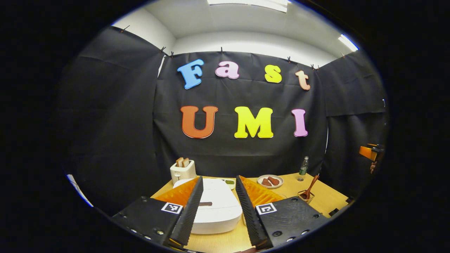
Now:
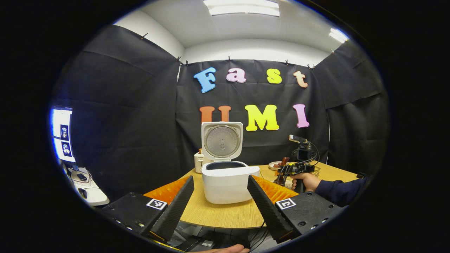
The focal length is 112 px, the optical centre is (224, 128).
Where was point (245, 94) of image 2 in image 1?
[237, 93]
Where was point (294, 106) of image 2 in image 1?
[292, 111]
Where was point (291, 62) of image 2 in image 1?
[293, 60]
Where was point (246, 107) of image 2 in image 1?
[236, 109]
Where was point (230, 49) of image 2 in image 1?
[225, 41]
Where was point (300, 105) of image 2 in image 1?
[300, 110]
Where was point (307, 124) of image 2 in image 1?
[305, 133]
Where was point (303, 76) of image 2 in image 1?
[306, 76]
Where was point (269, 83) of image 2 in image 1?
[266, 81]
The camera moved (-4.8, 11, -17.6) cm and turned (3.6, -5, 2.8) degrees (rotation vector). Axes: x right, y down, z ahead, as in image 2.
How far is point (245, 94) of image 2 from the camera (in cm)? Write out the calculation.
In image 1: (237, 93)
Lens distortion: too large to triangulate
Depth by eye ≈ 112.4 cm
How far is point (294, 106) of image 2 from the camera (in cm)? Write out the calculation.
In image 1: (292, 111)
Lens distortion: too large to triangulate
Depth by eye ≈ 103.9 cm
